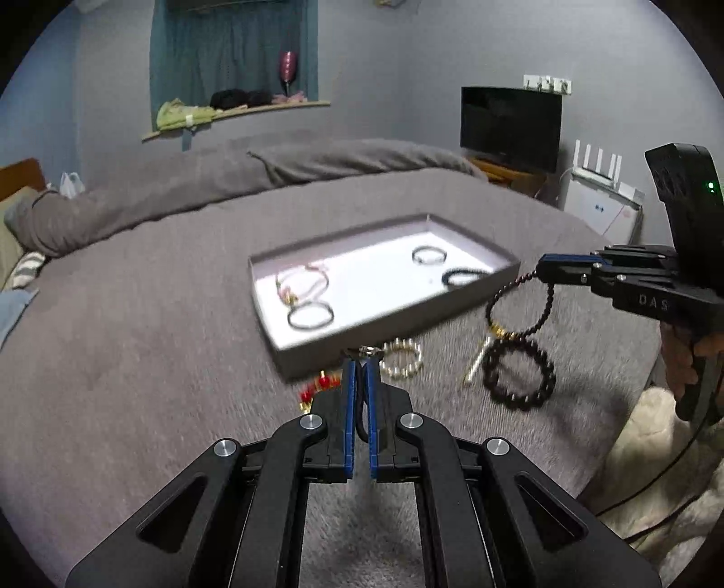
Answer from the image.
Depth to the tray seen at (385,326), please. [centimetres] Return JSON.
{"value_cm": 23.1}
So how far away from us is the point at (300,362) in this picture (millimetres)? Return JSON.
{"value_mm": 211}
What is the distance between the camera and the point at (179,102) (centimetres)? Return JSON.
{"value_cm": 158.2}
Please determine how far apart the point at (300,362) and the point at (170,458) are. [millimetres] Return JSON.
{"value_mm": 134}
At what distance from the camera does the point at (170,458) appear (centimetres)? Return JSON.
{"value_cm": 14.6}
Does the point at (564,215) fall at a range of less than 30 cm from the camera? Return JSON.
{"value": false}
